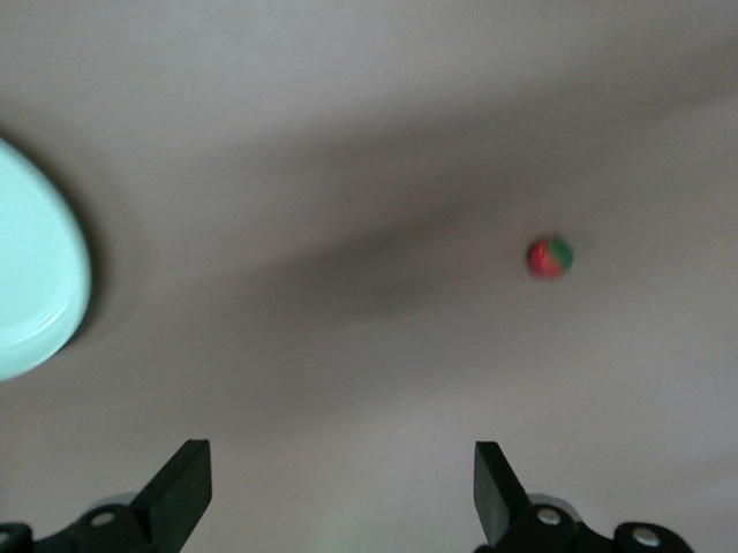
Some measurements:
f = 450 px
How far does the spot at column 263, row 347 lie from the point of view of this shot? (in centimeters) About 37.7 centimeters from the camera.
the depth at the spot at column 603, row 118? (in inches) I'd say 12.8 inches.
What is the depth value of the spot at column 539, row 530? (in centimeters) Approximately 9.9 centimeters.
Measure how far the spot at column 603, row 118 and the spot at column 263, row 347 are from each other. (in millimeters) Straight line: 320 millimeters.
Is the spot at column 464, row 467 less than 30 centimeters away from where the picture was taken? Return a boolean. False
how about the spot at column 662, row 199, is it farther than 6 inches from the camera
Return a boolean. True
